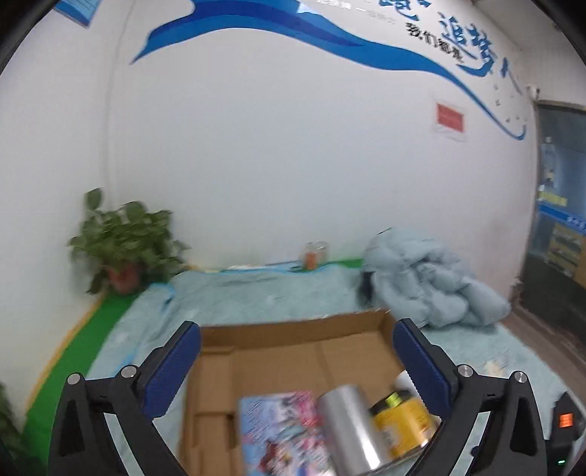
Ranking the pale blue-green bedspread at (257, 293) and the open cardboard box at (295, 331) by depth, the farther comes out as the pale blue-green bedspread.
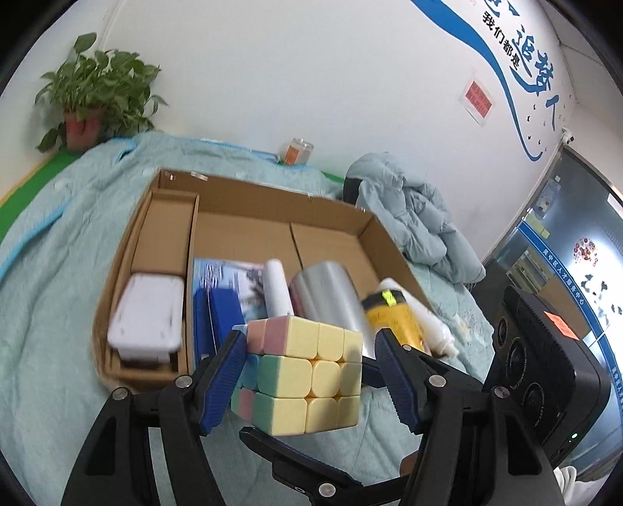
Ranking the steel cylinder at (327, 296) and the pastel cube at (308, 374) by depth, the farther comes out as the steel cylinder.
